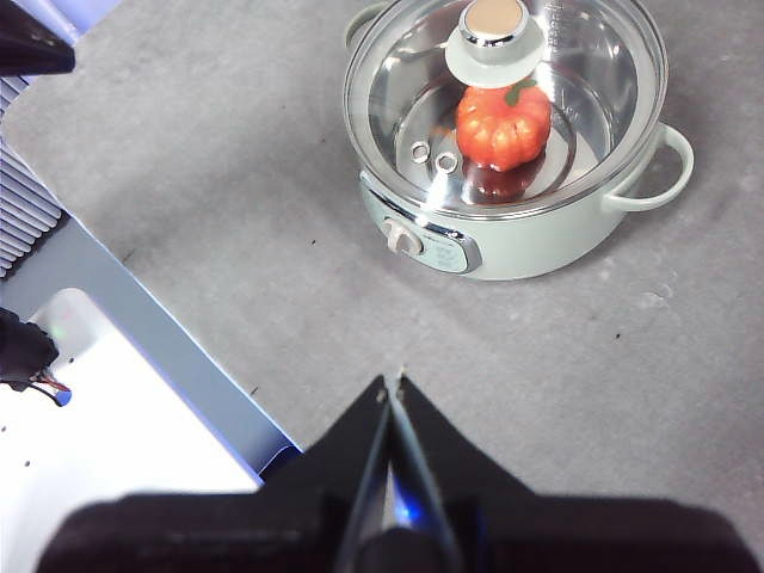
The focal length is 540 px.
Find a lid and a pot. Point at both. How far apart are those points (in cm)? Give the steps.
Lid: pixel (406, 72), depth ≈ 48.2 cm
Pot: pixel (525, 239), depth ≈ 39.5 cm
Offset across the image ≈ 17.8 cm
Depth offset = 48.2 − 39.5 = 8.7 cm
Total distance = √(offset across the image² + depth offset²) = √(17.8² + 8.7²) = 19.8 cm
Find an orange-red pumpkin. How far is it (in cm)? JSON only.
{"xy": [504, 124], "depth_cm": 42.8}
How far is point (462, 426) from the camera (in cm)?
45.8
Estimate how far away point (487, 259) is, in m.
0.424
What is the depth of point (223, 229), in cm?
57.6
